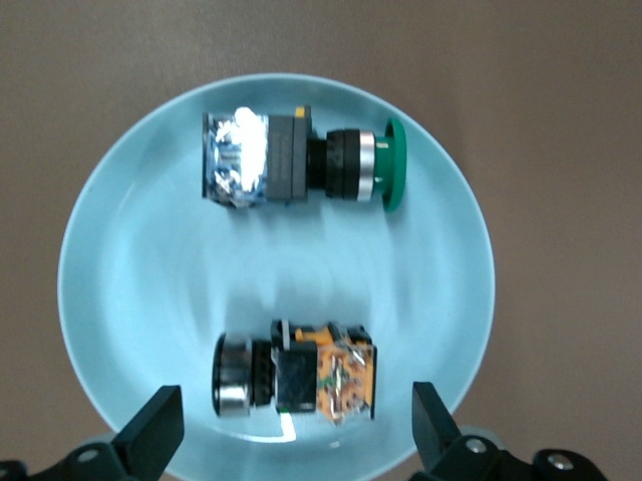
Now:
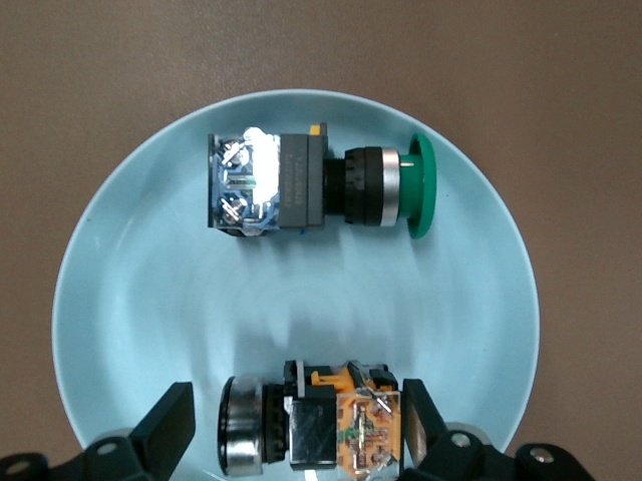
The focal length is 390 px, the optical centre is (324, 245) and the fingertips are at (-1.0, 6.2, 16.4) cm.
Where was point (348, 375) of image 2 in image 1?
[328, 332]
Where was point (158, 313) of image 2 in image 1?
[156, 276]
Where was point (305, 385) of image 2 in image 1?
[290, 340]
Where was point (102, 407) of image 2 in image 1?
[107, 363]
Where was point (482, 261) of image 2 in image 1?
[447, 235]
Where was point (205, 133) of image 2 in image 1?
[199, 112]
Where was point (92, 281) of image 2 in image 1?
[95, 246]
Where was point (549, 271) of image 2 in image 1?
[508, 245]
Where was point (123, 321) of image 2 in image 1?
[123, 283]
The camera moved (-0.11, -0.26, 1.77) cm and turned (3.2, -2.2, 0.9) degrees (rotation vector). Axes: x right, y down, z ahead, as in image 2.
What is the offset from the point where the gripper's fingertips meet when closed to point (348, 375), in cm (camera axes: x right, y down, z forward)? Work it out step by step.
Same point in image 1: (328, 332)
Lens distortion: small
Corrected for the turn = (328, 332) rotated by (-3.2, 2.2, -0.9) degrees = (345, 355)
Shift in y = 355 - 375 = -20 px
Pixels from centre = 355 - 245 = 110 px
Depth = (focal length × move down - pixels from centre × move ahead) / shift = (390 × (-0.26) - 110 × 1.77) / (-20) = (-101.4 - 194.7) / (-20) = -296.1 / (-20) = 14.8 cm
Right of the camera = (x - centre x) × depth / focal length = (348 - 324) × 14.8 / 390 = 0.9 cm
Down from the camera = (y - centre y) × depth / focal length = (375 - 245) × 14.8 / 390 = 4.9 cm
From the fingertips = (right, down, depth) - fingertips = (0.9, 4.9, 14.8) - (-1.0, 6.2, 16.4) = (1.9, -1.3, -1.6) cm
Would the fingertips close on that exact spot? maybe
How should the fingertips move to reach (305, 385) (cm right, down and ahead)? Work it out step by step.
Same point in image 1: (290, 340)
Lens distortion: small
Corrected for the turn = (290, 340) rotated by (-3.2, 2.2, -0.9) degrees = (306, 364)
Shift in y = 364 - 385 = -21 px
Pixels from centre = 364 - 245 = 119 px
Depth = (focal length × move down - pixels from centre × move ahead) / shift = (390 × (-0.26) - 119 × 1.77) / (-21) = (-101.4 - 210.63) / (-21) = -312.03 / (-21) = 14.9 cm
Right of the camera = (x - centre x) × depth / focal length = (305 - 324) × 14.9 / 390 = -0.7 cm
Down from the camera = (y - centre y) × depth / focal length = (385 - 245) × 14.9 / 390 = 5.3 cm
From the fingertips = (right, down, depth) - fingertips = (-0.7, 5.3, 14.9) - (-1.0, 6.2, 16.4) = (0.3, -0.9, -1.5) cm
Would the fingertips close on that exact spot? yes
